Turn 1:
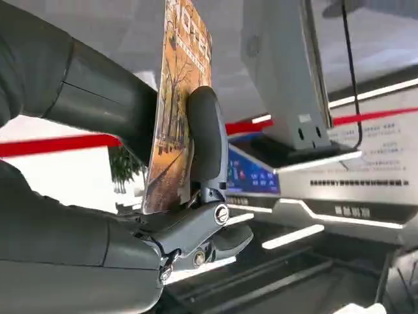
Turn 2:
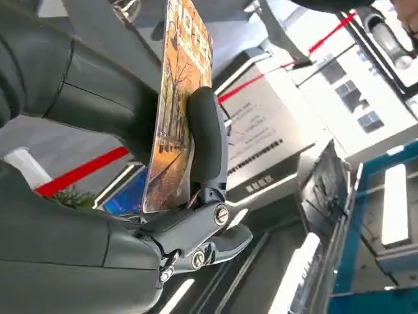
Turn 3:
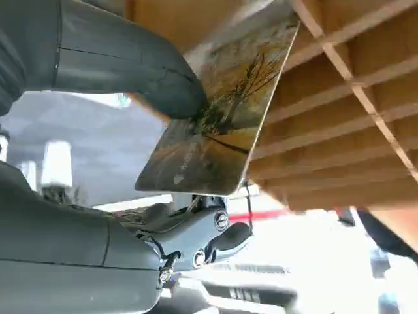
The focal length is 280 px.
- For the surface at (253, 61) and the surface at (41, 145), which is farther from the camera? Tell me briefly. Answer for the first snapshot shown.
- The surface at (253, 61), I'd say.
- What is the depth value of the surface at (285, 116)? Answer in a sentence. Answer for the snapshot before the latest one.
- I'd estimate 4.85 metres.
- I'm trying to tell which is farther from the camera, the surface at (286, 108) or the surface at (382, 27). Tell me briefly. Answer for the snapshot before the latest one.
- Looks like the surface at (286, 108).
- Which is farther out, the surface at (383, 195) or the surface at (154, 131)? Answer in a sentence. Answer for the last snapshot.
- The surface at (154, 131) is deeper.
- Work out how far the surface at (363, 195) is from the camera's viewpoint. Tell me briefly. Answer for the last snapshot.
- Roughly 0.23 metres from the viewpoint.
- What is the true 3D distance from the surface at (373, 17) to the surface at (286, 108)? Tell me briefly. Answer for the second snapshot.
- About 3.22 metres apart.
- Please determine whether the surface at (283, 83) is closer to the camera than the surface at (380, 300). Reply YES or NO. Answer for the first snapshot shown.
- YES
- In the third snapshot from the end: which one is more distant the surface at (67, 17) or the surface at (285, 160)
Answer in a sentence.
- I think the surface at (67, 17).
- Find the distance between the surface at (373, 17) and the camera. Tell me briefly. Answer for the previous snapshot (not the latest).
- Maybe 1.61 metres.
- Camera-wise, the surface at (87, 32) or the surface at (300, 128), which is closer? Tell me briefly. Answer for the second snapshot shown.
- Looks like the surface at (87, 32).
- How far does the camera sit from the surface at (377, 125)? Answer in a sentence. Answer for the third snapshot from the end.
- It's 4.38 metres away.
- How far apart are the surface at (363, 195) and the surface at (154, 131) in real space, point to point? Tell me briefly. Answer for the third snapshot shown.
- Around 2.34 metres, point to point.
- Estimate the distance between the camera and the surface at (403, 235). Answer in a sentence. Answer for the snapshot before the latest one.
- That's 2.50 metres.
